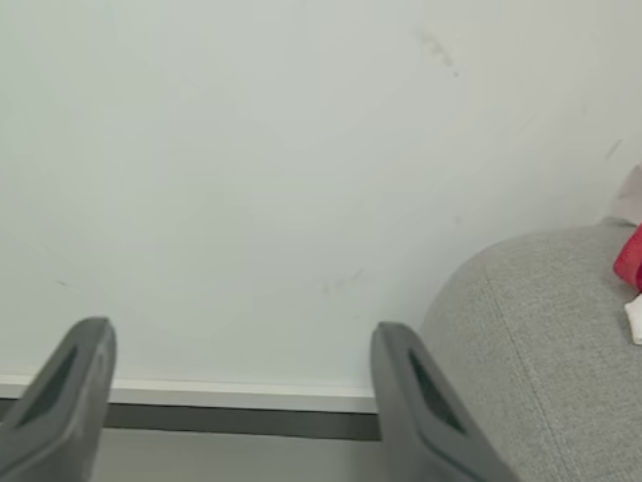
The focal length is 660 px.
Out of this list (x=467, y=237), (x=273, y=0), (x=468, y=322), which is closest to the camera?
(x=468, y=322)

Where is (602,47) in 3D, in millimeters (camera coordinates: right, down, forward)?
(222, -154, 557)

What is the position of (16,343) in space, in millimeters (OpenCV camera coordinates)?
(-342, 113, 686)

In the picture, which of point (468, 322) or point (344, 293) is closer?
point (468, 322)

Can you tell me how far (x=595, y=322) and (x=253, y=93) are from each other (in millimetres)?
336

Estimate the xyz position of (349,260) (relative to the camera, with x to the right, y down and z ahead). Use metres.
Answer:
(0.025, 0.019, 0.643)

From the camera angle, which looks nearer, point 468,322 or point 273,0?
point 468,322

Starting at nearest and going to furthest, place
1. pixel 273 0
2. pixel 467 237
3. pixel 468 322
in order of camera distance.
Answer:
pixel 468 322 < pixel 273 0 < pixel 467 237

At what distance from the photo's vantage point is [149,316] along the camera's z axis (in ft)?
2.200

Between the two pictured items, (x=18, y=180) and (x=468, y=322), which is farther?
(x=18, y=180)

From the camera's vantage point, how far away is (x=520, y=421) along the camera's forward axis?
0.337m

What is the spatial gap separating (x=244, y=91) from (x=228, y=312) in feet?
0.751

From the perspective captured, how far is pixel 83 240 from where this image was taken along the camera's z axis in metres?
0.630

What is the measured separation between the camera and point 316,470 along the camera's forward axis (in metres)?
0.702

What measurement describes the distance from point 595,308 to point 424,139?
253mm

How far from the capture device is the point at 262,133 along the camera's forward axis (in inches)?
23.01

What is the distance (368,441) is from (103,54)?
49.5cm

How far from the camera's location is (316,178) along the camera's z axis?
0.604 meters

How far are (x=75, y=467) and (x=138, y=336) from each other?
0.625 meters

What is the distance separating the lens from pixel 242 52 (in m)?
0.554

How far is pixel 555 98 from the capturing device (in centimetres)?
57.6

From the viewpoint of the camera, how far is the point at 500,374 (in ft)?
1.219

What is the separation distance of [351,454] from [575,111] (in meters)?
0.419
